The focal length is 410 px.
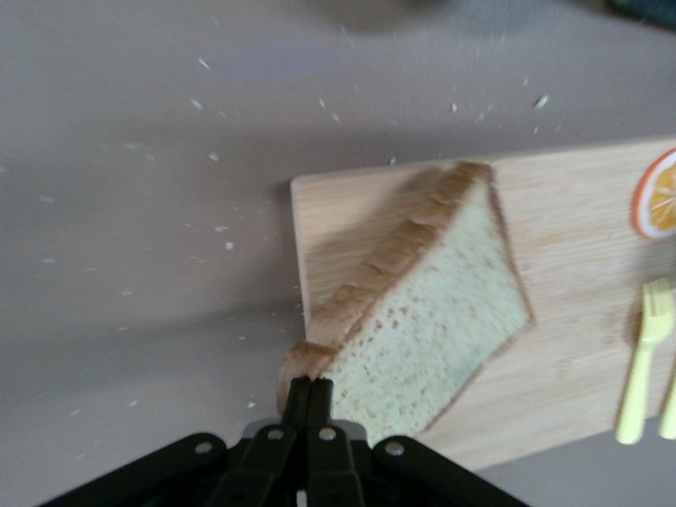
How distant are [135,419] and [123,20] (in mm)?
204

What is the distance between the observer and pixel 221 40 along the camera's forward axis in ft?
0.57

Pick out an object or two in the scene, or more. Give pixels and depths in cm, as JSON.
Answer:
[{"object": "wooden board", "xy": [570, 243], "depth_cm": 24.7}]

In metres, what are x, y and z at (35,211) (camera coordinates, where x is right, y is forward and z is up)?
(-0.135, 0.179, 0.019)

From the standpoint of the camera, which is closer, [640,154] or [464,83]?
[464,83]

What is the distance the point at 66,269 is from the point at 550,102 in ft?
0.86

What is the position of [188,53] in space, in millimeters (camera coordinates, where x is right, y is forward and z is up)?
(-64, 171, 85)

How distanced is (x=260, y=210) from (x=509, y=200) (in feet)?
0.44

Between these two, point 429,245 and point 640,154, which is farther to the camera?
point 640,154

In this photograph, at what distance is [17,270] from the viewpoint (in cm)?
18.7

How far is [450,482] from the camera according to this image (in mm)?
96

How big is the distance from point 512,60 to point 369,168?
3.64 inches

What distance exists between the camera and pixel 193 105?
7.06 inches

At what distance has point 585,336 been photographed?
28.3 centimetres

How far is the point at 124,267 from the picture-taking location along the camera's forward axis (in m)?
0.20

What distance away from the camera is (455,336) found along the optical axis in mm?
205

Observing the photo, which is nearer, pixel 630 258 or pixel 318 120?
pixel 318 120

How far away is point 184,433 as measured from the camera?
0.24m
